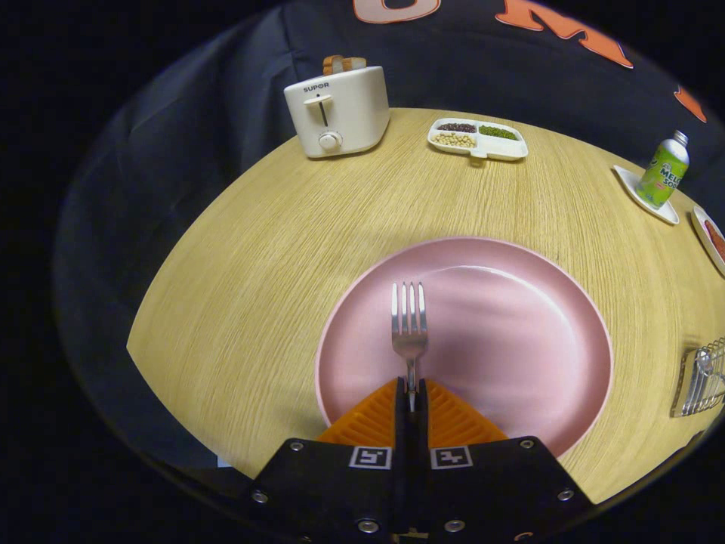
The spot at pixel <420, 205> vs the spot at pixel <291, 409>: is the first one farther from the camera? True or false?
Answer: True.
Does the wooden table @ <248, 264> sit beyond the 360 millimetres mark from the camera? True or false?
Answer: False.
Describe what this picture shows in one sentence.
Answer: A gripper holds a fork over a large pink plate on a wooden table, with a toaster, a divided tray of small foods and a bottle further back.
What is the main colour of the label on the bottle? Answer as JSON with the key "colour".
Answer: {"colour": "green"}
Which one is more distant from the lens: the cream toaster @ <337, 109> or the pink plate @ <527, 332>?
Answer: The cream toaster.
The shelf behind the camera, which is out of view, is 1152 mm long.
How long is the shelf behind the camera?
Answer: The shelf is 1152 mm long.
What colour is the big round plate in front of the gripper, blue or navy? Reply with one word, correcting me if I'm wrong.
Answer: Pink
